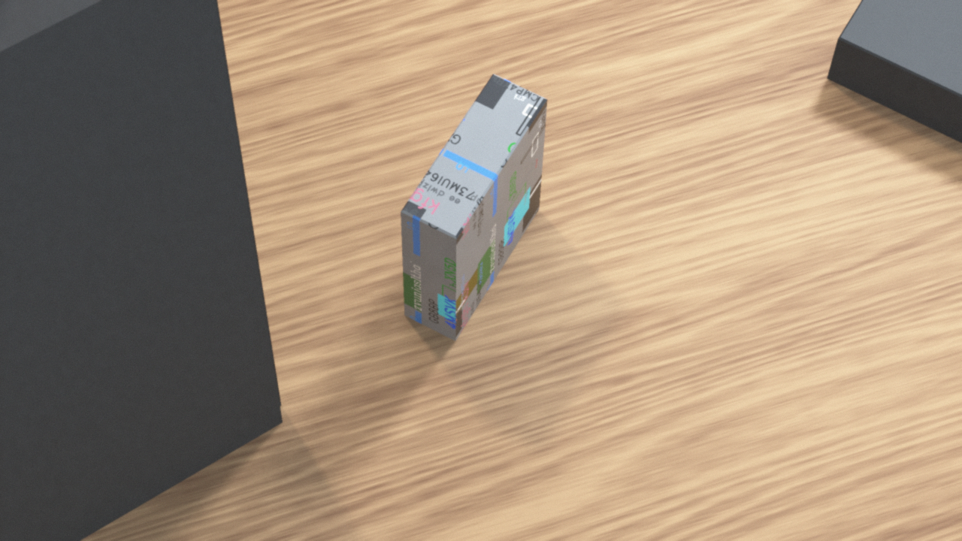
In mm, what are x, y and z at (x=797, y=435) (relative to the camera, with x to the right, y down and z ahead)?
(129, 67, 885)

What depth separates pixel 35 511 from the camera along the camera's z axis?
815 mm

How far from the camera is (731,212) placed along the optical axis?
0.934 m

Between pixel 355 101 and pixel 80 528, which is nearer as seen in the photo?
pixel 80 528

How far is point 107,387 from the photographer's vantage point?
772mm

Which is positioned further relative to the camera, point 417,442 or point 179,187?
point 417,442

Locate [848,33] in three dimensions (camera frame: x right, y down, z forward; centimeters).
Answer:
(15.9, -10.3, 94.0)

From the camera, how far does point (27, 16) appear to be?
0.593m

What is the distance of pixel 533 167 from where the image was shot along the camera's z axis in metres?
0.888

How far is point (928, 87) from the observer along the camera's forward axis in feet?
3.061

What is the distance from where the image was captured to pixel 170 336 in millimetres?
771

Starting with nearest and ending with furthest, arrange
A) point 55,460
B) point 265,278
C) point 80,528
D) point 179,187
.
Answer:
point 179,187, point 55,460, point 80,528, point 265,278

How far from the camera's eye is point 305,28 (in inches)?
38.46

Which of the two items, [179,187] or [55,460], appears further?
[55,460]

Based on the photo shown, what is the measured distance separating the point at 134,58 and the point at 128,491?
0.888ft

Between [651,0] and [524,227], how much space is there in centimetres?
13.5

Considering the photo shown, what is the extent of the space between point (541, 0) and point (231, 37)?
141 millimetres

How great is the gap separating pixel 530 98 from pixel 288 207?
13.4 cm

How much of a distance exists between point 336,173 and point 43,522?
0.679ft

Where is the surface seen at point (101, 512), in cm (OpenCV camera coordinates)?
(-14.8, 9.4, 85.0)

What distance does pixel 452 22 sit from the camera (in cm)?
98.0

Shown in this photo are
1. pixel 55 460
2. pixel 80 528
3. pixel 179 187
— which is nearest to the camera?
pixel 179 187

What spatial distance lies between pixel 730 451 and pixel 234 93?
0.271m
